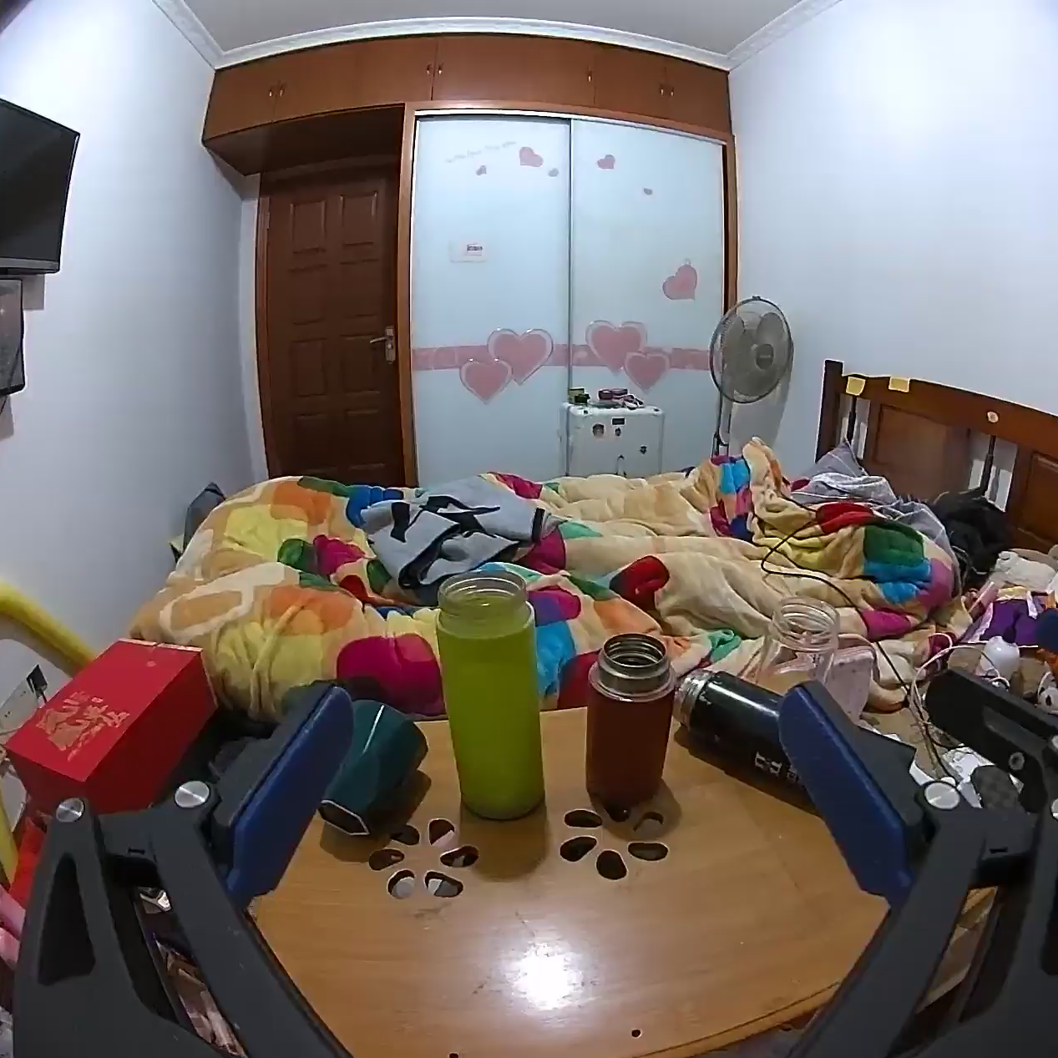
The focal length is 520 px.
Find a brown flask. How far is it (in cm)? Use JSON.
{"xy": [628, 717], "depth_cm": 32.2}
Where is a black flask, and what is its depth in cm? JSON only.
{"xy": [743, 736], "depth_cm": 37.2}
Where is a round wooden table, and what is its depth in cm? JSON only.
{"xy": [533, 944], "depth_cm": 24.0}
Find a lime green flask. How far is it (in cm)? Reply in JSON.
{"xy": [489, 693], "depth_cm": 30.1}
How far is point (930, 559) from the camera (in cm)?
77.8
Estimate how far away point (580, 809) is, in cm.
35.3
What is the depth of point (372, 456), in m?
2.732
